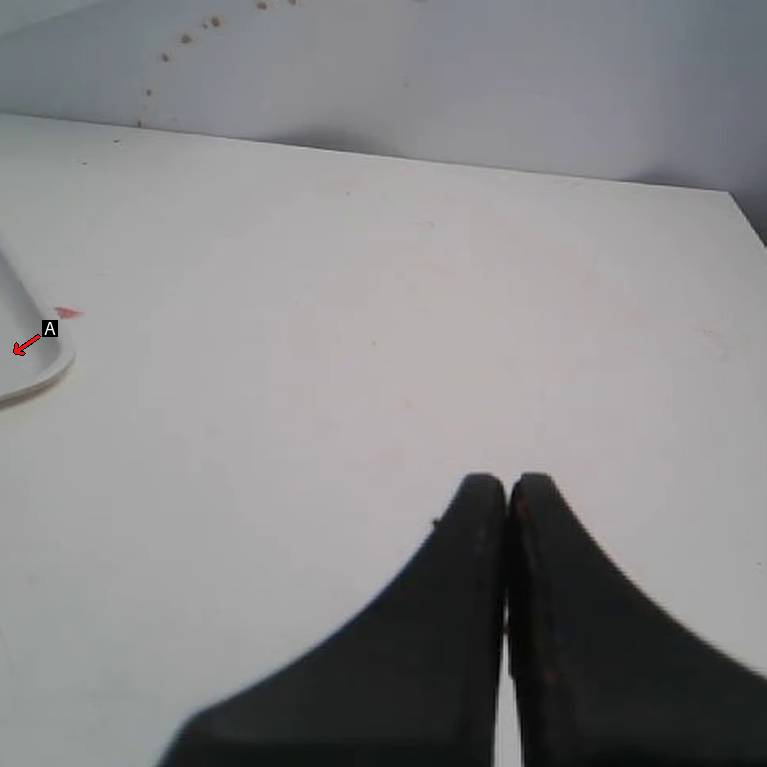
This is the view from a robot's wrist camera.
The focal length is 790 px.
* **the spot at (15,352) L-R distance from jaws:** left 24.4 centimeters
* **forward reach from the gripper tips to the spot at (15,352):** 28.4 centimeters
